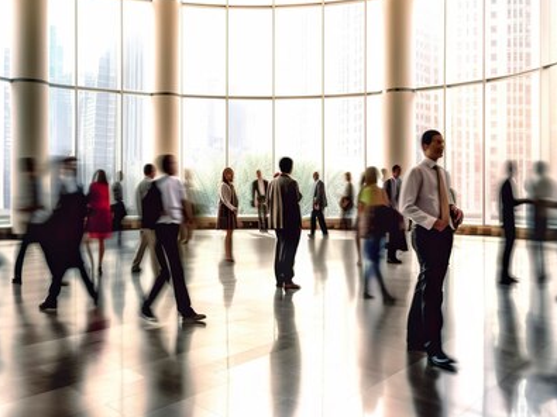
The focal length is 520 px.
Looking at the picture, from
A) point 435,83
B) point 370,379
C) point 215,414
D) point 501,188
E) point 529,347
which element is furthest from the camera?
point 435,83

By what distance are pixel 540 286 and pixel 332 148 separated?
1170 centimetres

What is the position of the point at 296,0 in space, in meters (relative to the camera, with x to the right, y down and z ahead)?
(0.68, -7.89, 19.56)

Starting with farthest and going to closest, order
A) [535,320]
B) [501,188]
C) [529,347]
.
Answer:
[501,188] > [535,320] > [529,347]

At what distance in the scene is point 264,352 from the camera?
471cm

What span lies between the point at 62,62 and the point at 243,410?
53.8ft

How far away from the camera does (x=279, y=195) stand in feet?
24.5

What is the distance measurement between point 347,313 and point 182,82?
14818mm

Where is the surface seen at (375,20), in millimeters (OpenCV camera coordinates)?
(3502, -6806, 18781)

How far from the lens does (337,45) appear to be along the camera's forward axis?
1933 cm

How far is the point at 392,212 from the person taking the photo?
8428 millimetres

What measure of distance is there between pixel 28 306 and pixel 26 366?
2479 mm

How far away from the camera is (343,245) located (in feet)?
45.8

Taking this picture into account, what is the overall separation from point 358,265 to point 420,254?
536cm

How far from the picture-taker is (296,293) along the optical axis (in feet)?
24.3

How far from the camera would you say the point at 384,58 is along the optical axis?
57.8ft

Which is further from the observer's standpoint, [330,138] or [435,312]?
[330,138]

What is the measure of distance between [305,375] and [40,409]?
1924 millimetres

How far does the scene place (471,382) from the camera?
13.3 feet

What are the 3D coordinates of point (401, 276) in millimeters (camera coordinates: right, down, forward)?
(2071, 1155, 8943)

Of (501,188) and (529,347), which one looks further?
(501,188)

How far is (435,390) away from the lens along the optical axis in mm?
3851

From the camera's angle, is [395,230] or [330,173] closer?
[395,230]
